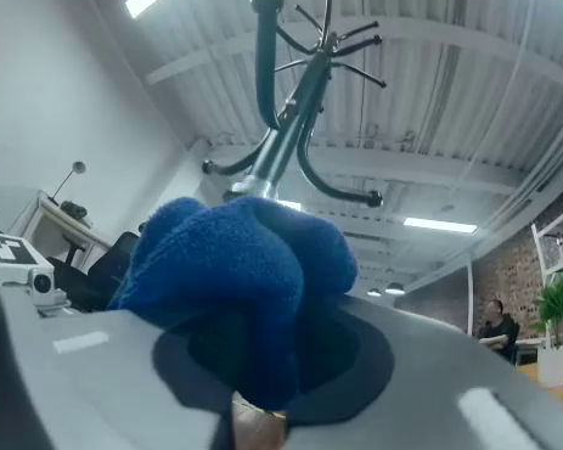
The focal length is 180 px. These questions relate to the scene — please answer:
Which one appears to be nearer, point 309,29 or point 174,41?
point 309,29

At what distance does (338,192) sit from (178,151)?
3271mm

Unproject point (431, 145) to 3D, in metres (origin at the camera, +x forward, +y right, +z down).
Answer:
(1.815, 1.924, -0.946)

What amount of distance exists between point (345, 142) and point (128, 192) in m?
3.142

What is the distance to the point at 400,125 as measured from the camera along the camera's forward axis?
1758 mm

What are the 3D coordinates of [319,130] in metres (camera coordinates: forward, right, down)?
(2.217, 0.512, -1.247)

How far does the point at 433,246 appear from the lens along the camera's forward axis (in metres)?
3.471

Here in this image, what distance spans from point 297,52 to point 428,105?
1529mm

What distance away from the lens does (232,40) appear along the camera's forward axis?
1186 mm

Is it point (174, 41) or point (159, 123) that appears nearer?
point (174, 41)

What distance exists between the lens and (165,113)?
220.0 centimetres

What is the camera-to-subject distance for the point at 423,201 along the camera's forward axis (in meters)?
2.746

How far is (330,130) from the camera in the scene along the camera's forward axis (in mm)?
2161

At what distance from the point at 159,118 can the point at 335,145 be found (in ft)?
8.672

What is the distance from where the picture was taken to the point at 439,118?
147.0cm

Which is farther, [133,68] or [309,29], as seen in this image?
[133,68]

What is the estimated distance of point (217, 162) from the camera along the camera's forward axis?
2855mm

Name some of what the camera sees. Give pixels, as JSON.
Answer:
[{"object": "dark pole", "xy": [272, 147]}, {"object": "bunched blue cloth", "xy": [234, 270]}, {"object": "seated person", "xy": [491, 321]}, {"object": "white marker cube", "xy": [3, 248]}, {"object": "green plant", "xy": [552, 324]}]
